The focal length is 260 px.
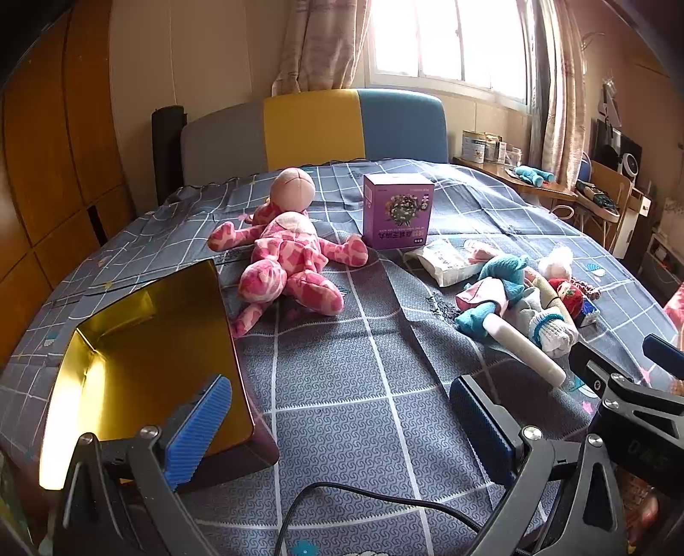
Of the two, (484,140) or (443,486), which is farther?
(484,140)

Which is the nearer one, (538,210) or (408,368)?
(408,368)

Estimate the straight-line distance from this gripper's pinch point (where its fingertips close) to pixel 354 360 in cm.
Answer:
12.8

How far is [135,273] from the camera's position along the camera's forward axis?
440 millimetres

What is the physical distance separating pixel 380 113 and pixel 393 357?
3.185 feet

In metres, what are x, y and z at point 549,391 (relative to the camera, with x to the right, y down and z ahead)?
(0.212, 0.095, 0.190)

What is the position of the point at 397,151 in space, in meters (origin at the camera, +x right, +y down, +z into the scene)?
(0.228, -0.578, 0.899)

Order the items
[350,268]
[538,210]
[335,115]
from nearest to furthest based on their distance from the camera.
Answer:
[350,268] → [538,210] → [335,115]

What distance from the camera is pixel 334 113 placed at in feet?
2.691

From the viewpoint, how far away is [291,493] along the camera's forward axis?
15.8 cm

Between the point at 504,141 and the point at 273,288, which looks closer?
the point at 273,288

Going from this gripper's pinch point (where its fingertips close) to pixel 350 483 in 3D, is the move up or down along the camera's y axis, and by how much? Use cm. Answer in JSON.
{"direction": "down", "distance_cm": 10.3}

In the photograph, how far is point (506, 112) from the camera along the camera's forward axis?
40.63 inches

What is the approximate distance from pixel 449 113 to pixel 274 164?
0.966 meters

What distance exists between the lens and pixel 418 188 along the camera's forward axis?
36.3 cm

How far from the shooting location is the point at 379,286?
0.344 m

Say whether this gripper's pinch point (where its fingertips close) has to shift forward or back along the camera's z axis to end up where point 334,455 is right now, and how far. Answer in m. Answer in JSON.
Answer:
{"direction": "forward", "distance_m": 0.049}

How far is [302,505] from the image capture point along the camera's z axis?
14.9 centimetres

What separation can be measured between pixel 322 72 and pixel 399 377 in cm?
116.1

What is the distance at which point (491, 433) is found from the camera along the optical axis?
0.069 metres

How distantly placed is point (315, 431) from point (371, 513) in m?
0.084

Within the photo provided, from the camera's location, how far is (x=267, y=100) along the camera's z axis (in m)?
0.785

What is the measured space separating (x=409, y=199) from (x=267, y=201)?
236 mm

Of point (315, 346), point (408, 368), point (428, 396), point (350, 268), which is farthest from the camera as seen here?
point (350, 268)

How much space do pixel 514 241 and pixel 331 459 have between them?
528 millimetres

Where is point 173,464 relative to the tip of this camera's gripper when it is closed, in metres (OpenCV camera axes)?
(-0.050, 0.016, -0.074)

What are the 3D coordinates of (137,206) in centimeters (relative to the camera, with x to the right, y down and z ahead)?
(-113.0, -51.1, 107.6)
